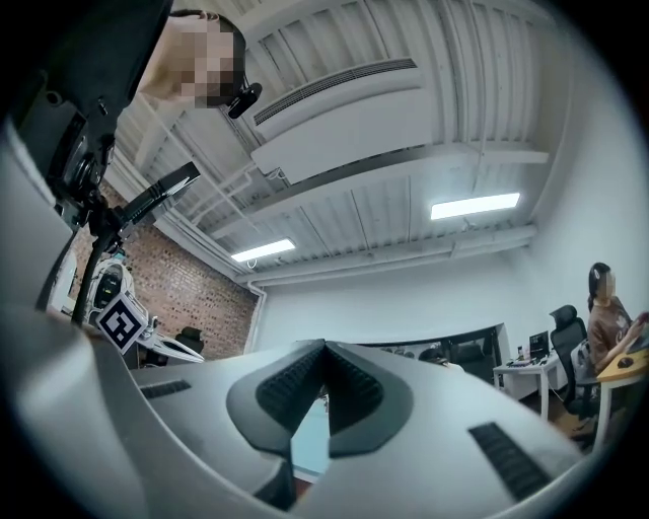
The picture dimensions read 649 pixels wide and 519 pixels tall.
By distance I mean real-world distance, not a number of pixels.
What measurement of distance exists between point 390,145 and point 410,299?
2008mm

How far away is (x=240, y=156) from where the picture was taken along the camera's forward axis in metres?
1.302

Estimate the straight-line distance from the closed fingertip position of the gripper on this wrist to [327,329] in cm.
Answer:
250.8

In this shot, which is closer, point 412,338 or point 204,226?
point 412,338

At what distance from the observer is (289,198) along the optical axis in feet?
4.821

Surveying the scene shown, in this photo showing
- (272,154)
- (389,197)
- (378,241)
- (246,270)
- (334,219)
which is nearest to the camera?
(272,154)

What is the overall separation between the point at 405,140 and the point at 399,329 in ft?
7.296

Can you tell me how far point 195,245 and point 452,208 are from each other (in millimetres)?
3383

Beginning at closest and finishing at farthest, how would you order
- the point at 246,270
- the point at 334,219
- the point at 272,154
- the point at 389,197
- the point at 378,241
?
the point at 272,154
the point at 389,197
the point at 334,219
the point at 378,241
the point at 246,270

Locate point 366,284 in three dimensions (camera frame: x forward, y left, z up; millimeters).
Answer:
(2495, -687, -435)

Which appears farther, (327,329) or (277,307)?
(277,307)

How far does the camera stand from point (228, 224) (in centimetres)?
184.8

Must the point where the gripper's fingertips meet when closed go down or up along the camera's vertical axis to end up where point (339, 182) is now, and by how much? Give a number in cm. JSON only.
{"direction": "up", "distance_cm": 73.7}

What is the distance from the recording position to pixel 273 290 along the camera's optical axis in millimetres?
3166

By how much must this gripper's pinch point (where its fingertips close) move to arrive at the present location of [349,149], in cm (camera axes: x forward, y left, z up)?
(93.6, -19.3, 90.5)

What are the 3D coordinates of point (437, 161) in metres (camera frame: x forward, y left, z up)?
(1.005, -0.956, 0.827)

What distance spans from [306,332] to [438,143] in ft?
10.104

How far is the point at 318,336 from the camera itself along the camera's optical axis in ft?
7.699

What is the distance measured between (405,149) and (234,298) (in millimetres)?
3448

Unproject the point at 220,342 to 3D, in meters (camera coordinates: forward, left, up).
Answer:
(2.198, 1.853, -1.482)

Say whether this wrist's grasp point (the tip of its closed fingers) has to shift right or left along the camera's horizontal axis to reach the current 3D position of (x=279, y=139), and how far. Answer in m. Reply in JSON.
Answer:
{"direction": "left", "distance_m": 0.351}

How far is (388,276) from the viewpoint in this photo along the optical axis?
240.5 centimetres

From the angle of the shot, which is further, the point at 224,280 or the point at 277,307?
the point at 277,307

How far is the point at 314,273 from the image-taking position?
2.314m

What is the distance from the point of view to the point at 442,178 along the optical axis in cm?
134.7

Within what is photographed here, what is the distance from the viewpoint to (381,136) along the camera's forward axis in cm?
93.2

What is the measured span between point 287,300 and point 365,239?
186.3cm
